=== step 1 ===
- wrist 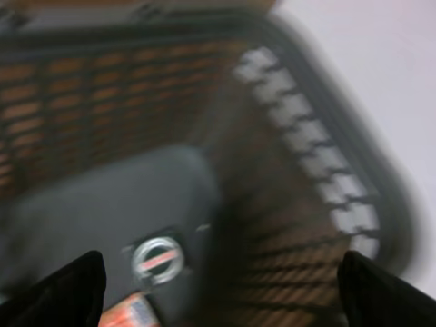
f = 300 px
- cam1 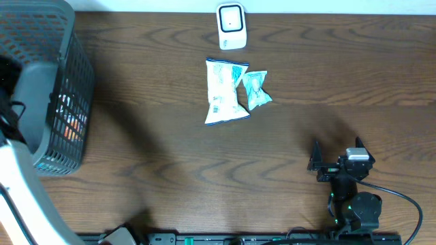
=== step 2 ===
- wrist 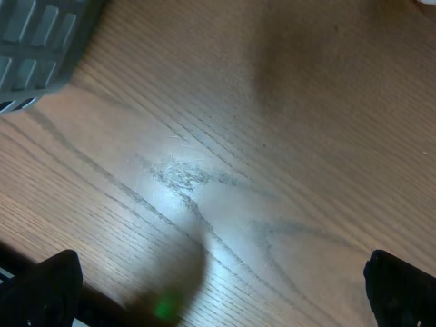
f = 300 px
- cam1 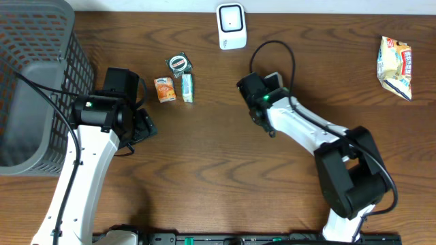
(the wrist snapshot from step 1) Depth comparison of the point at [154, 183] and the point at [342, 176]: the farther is the point at [154, 183].
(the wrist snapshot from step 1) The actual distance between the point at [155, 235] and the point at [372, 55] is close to 426 mm.
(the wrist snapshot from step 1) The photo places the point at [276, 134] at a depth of 367 mm.
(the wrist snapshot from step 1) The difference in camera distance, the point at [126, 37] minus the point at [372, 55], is -211 mm.
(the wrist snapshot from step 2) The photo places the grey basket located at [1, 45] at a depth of 156 mm.
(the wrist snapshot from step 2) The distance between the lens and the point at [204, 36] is 241 mm.
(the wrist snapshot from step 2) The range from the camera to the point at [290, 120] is 247 mm.
